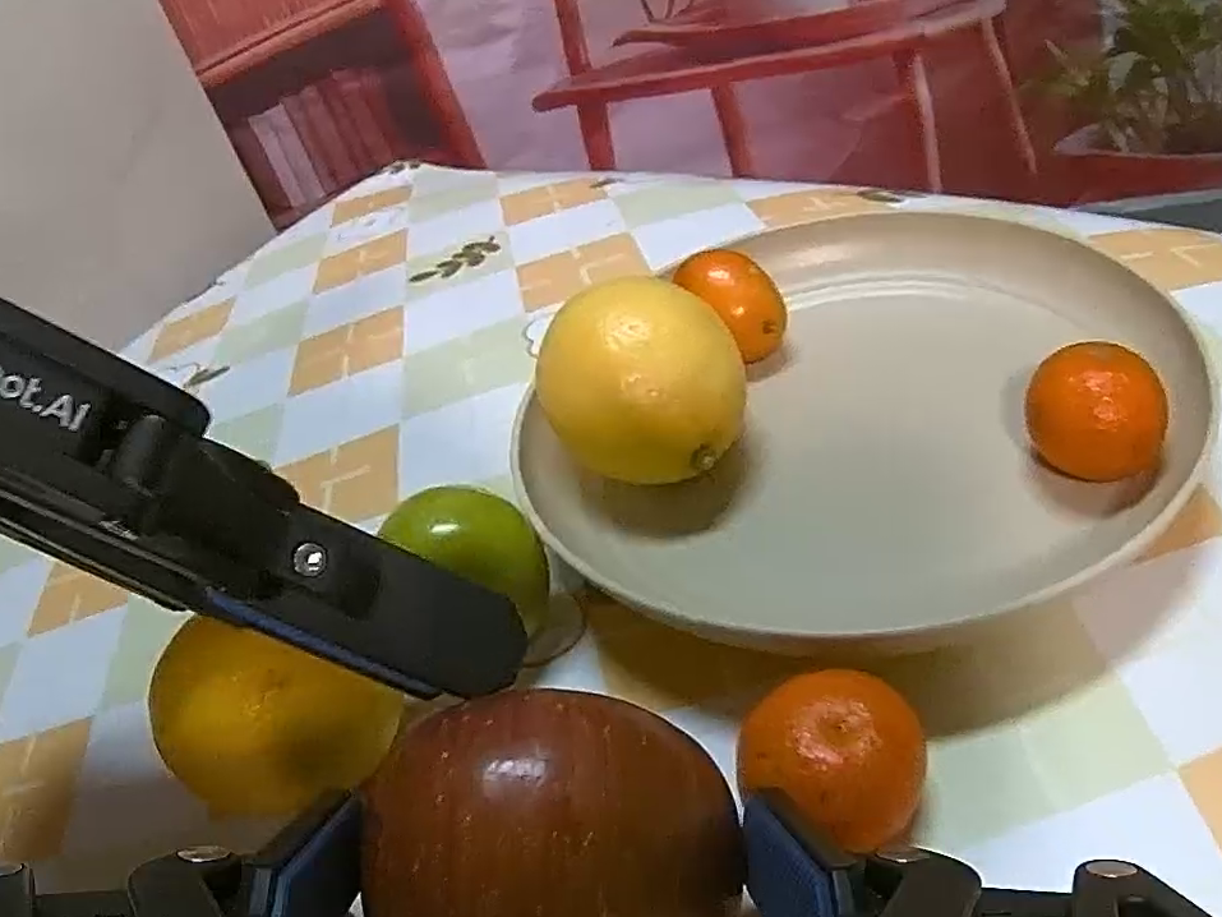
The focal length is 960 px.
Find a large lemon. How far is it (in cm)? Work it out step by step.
Pixel: (639, 379)
Edges: (556, 438), (725, 327)
Apparent size = √((725 − 556)² + (438 − 327)²) = 202 px
Real size ≈ 5.4 cm
Distance = focal length × real size / apparent size = 960 × 5.4 / 202 = 25.7 cm
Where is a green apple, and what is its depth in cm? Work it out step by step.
Pixel: (470, 535)
Edges: (411, 496), (551, 593)
Apparent size = √((551 − 411)² + (593 − 496)²) = 170 px
Real size ≈ 4.1 cm
Distance = focal length × real size / apparent size = 960 × 4.1 / 170 = 23.2 cm
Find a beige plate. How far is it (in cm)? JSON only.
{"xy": [867, 575], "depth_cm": 21.9}
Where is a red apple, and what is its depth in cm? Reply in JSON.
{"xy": [545, 867], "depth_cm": 11.8}
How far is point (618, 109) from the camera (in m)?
0.789
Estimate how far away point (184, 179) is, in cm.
106.9
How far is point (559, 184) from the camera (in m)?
0.499
